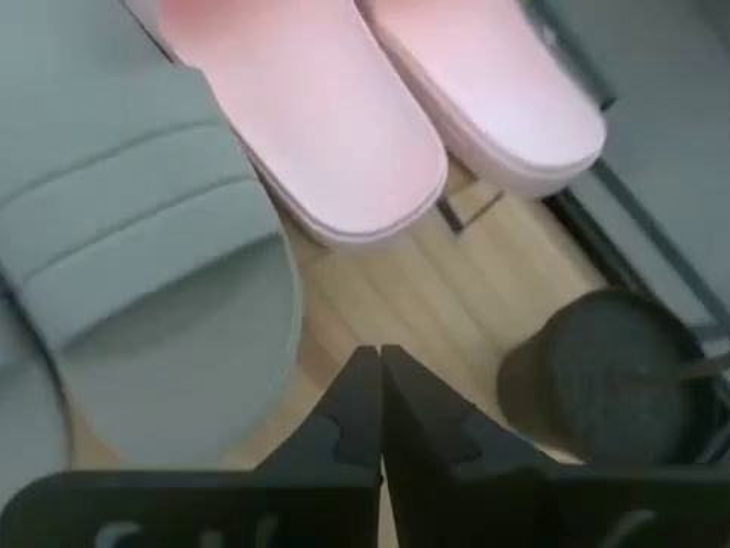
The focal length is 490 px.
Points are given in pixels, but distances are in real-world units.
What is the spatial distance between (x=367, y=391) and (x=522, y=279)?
1.248ft

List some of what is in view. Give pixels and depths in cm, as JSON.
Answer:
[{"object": "grey slides", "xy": [81, 229], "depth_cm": 15.5}]

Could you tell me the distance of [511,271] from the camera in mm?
435

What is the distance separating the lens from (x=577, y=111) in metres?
0.264

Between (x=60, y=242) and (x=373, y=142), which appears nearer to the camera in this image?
(x=60, y=242)

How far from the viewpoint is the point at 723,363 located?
0.264m

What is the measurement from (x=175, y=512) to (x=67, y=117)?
0.171 meters

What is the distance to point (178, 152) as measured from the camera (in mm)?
170

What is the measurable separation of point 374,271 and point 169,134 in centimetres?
24.8

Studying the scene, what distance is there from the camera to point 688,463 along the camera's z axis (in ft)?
1.046

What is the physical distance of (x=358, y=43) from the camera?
0.231 metres

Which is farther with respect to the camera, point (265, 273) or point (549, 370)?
point (549, 370)

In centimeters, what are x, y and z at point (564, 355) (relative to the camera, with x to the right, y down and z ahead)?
(12.8, 5.3, 32.6)

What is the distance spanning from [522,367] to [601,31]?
1991mm

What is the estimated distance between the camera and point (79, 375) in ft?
0.554

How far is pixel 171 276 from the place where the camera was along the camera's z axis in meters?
0.165

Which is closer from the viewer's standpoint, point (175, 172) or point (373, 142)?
point (175, 172)

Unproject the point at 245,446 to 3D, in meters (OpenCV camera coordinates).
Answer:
(-0.083, 0.119, 0.335)
